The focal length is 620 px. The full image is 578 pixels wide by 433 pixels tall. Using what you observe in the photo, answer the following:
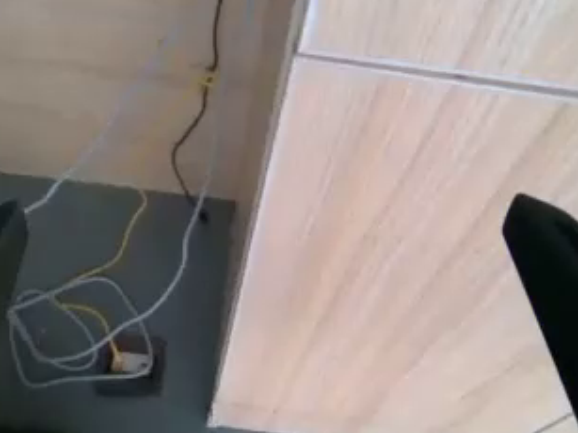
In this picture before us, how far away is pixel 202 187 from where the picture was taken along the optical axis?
4.156 feet

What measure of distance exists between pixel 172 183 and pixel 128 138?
14.9 centimetres

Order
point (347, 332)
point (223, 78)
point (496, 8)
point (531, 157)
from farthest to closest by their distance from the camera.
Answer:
point (223, 78), point (347, 332), point (531, 157), point (496, 8)

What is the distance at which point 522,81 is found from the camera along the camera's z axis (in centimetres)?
37.3

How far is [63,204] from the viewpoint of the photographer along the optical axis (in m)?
1.23

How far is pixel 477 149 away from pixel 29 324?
937 millimetres

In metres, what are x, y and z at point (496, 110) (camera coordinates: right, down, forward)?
(0.124, -0.064, 0.391)

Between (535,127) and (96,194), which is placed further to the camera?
(96,194)

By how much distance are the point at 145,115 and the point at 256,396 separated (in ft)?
1.77

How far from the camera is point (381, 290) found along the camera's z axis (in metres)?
0.59

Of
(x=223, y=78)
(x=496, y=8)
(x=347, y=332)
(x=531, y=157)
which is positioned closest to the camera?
(x=496, y=8)

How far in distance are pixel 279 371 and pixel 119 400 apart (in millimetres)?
416

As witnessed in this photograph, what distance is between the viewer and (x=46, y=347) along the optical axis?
42.62 inches

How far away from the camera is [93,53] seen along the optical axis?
99.0cm

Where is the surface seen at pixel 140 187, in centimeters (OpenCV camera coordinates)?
(-31.2, -6.2, 127.8)

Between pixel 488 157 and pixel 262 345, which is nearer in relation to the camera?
pixel 488 157

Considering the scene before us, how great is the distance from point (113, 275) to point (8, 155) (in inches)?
13.17

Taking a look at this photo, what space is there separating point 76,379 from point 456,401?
0.64 meters

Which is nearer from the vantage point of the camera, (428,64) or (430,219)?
(428,64)

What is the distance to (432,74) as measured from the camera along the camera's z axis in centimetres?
36.9

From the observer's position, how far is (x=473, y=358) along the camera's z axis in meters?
0.71

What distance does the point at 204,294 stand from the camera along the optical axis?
3.842ft

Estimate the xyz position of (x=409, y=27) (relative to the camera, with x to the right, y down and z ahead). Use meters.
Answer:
(0.063, -0.101, 0.341)
